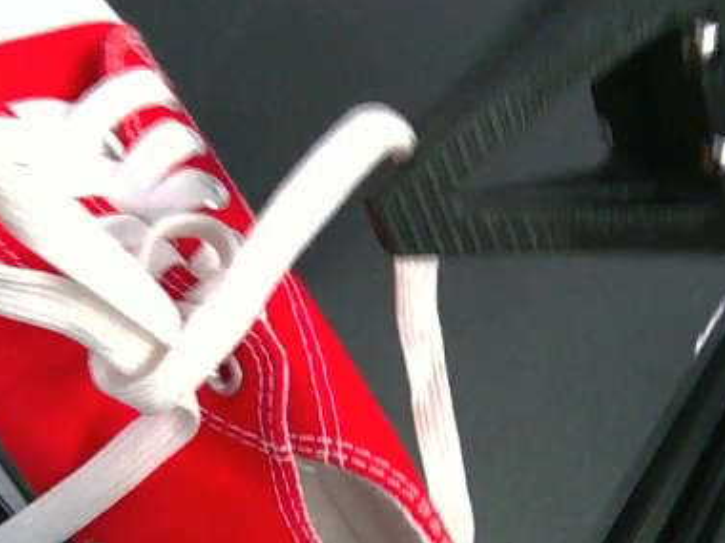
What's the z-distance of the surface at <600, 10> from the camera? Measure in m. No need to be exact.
0.13
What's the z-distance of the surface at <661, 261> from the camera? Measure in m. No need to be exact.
0.35
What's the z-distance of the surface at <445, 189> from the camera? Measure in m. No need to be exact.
0.15
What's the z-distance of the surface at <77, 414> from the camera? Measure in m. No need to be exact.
0.15
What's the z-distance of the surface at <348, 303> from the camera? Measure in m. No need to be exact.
0.24
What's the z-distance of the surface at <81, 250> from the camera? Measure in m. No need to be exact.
0.11
